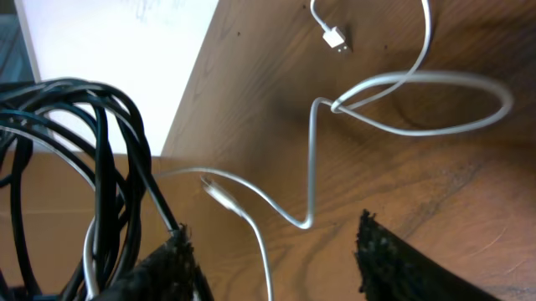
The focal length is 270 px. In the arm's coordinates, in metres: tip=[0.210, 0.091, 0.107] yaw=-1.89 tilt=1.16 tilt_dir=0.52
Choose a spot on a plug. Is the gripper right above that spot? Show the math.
Plug: pixel (333, 37)
Where the gripper would land: (450, 235)
Error right in the image ≈ -0.072 m
Error up in the image ≈ 0.169 m
Image right, in the arm's axes = (cos(yaw), sin(yaw)) = (cos(-1.89), sin(-1.89)) = (-0.314, -0.949)
Image up, in the arm's axes = (-sin(yaw), cos(yaw)) = (0.949, -0.314)
Move = error right × image right + error up × image up = -0.072 × (-0.314, -0.949) + 0.169 × (0.949, -0.314) = (0.183, 0.015) m
New position = tip + move = (0.210, 0.091) + (0.183, 0.015) = (0.393, 0.106) m
Distance to move = √(0.183² + 0.015²) = 0.184 m
Lined up (within 0.02 m)? 0.184 ≥ 0.02, so no
